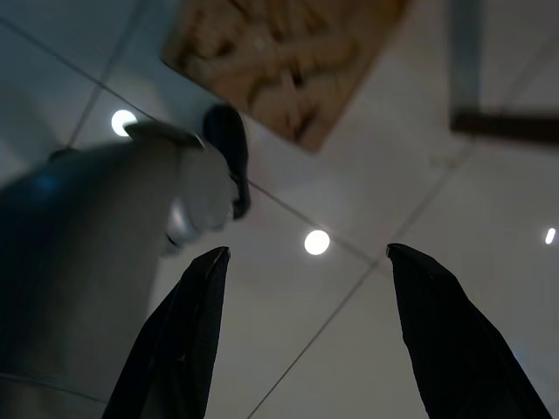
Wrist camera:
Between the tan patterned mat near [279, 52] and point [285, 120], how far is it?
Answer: 103 mm
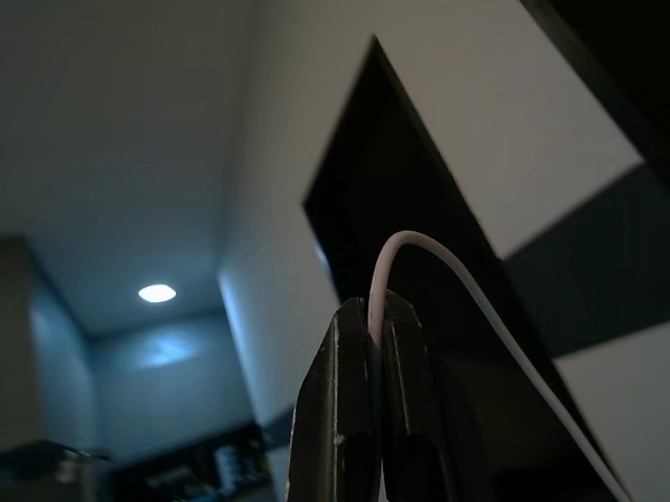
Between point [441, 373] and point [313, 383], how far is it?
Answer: 23 mm
